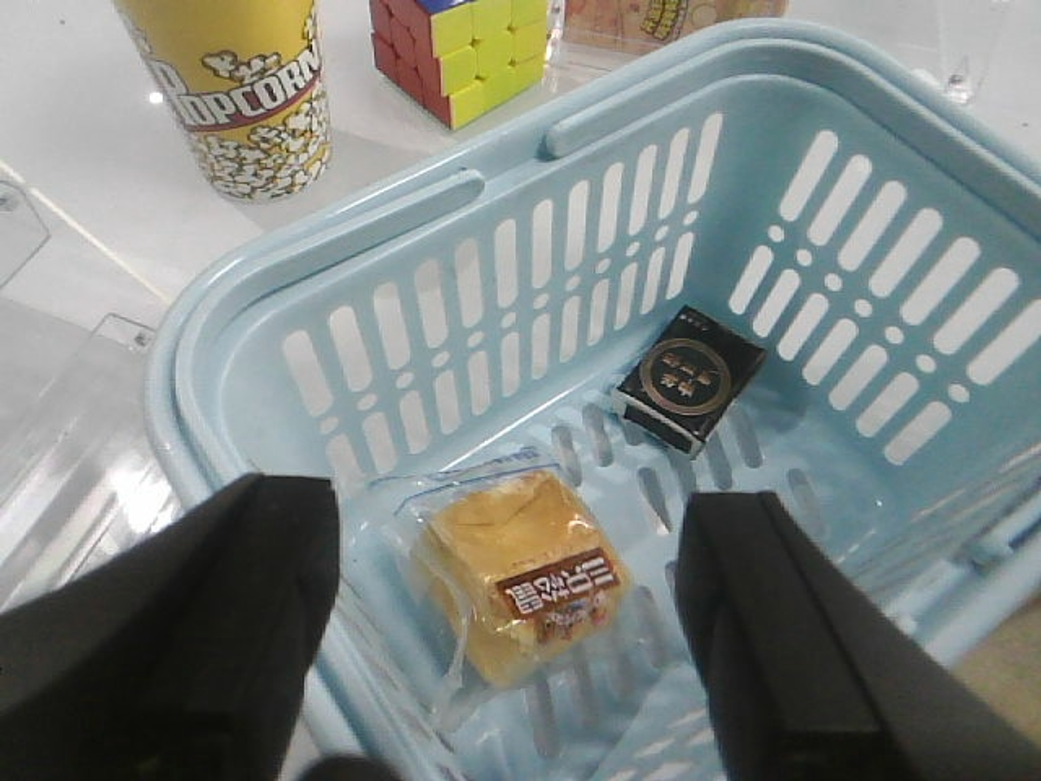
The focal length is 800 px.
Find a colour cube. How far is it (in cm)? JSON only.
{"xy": [461, 56], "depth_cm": 52.0}
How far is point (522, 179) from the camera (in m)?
0.311
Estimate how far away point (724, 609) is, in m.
0.092
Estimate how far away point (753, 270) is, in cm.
42.6
